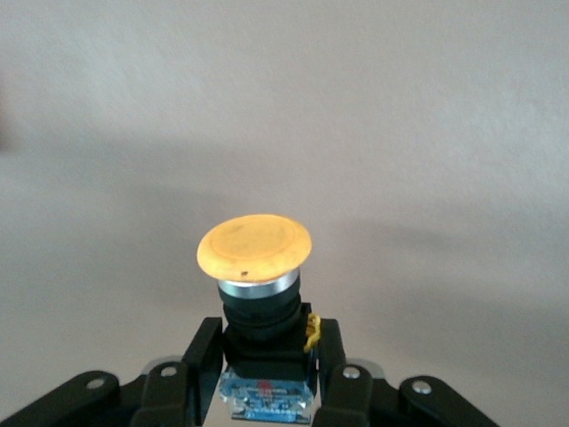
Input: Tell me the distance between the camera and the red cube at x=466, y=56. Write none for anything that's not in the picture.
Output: none
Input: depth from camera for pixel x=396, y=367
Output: Around 26.9 cm.
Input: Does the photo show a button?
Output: yes
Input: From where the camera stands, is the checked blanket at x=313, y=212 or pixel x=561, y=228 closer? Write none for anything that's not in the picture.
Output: none
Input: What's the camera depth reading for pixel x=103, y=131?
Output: The camera is 26.8 cm from pixel x=103, y=131.
